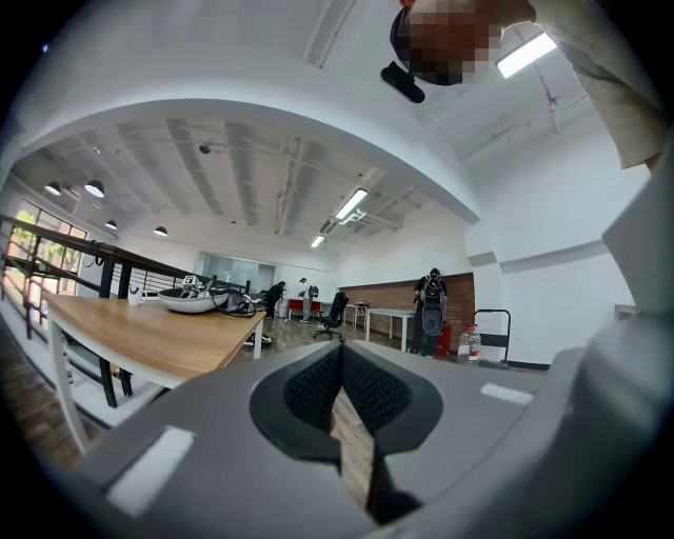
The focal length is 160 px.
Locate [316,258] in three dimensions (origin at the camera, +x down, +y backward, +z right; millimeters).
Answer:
(-835, -20321, -2971)

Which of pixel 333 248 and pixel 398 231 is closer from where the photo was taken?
pixel 398 231

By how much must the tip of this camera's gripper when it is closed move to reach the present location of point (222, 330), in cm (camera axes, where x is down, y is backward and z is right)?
(80.0, -161.7, -153.3)

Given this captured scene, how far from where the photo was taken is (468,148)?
5.651m

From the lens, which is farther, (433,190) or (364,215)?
(364,215)

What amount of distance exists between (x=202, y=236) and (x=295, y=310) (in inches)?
555.28

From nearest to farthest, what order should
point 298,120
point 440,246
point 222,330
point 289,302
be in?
point 222,330
point 298,120
point 440,246
point 289,302

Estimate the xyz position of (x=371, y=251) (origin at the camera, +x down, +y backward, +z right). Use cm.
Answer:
(-139.8, -1583.7, 318.6)

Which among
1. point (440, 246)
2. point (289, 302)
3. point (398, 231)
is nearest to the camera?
point (440, 246)

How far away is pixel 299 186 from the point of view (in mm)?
11631

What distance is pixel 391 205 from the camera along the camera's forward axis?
11806mm

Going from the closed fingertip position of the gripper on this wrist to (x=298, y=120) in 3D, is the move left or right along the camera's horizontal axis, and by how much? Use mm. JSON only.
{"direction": "left", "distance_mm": 1162}

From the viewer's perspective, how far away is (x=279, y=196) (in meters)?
12.666

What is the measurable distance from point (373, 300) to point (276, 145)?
14601 millimetres

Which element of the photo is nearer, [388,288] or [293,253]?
[388,288]

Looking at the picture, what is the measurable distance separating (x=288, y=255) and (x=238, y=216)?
7.499m

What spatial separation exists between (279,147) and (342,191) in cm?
549.1

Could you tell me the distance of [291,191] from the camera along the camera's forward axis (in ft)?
38.139

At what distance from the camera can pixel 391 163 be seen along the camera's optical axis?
471.4cm

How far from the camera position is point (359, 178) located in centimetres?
1017.2

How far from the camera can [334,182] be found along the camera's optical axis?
1098.0 centimetres

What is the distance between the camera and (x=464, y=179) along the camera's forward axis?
5.967 m

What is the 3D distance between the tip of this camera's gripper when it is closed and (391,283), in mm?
13768

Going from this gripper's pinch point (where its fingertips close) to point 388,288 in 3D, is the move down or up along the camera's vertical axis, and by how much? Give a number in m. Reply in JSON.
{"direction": "down", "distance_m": 2.031}

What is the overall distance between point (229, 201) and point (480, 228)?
20126mm

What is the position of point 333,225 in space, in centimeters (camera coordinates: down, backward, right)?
(-359.9, -1437.7, -57.5)

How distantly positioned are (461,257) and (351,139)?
26.640 feet
